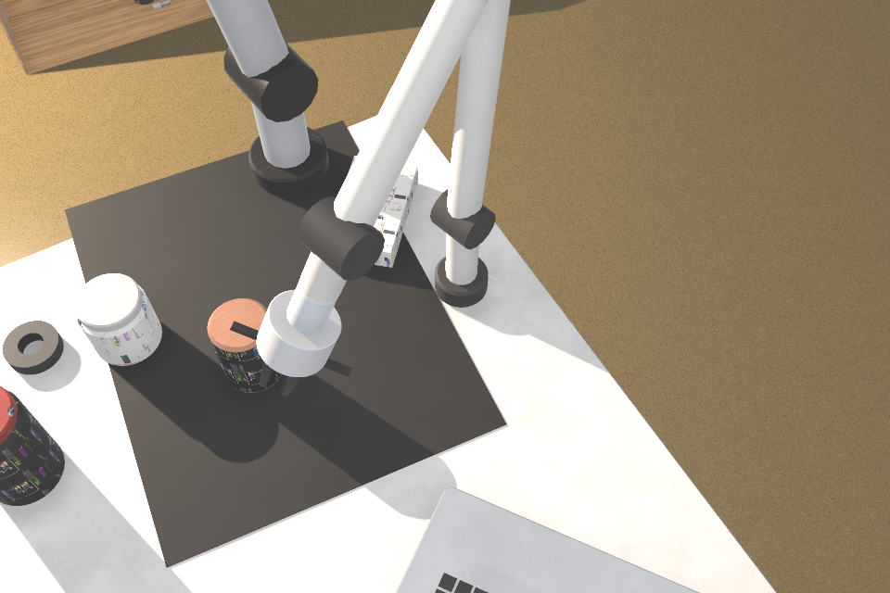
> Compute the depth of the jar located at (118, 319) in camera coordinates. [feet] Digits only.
3.5
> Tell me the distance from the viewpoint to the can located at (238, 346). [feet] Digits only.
3.4
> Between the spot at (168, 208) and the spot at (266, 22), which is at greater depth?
spot at (168, 208)
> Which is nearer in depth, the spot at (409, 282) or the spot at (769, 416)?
spot at (409, 282)
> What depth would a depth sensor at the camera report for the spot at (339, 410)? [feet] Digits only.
3.7
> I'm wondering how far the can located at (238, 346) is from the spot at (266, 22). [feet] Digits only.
1.3
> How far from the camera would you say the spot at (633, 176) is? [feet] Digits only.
7.4
